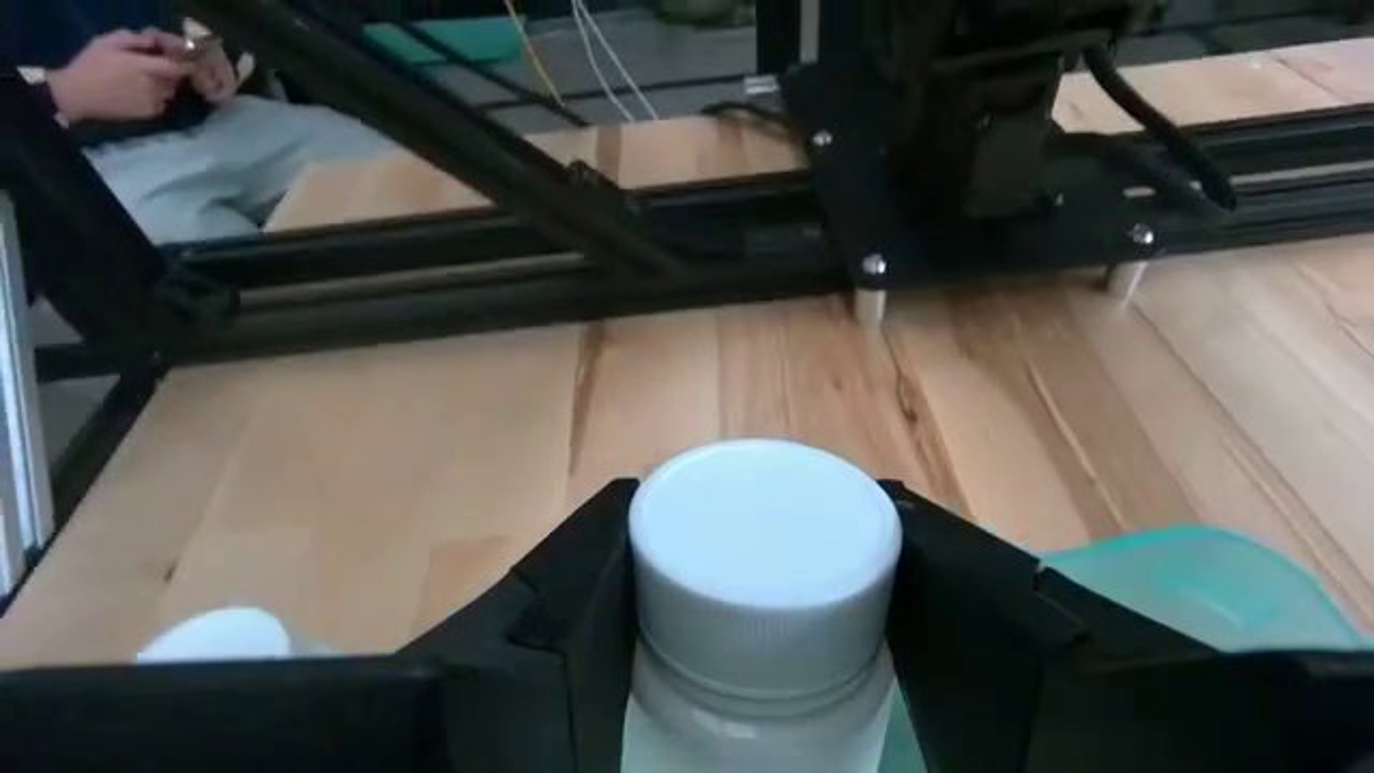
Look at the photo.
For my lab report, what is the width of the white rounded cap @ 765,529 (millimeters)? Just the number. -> 31
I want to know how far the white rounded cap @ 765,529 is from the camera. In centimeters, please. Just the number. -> 8.7
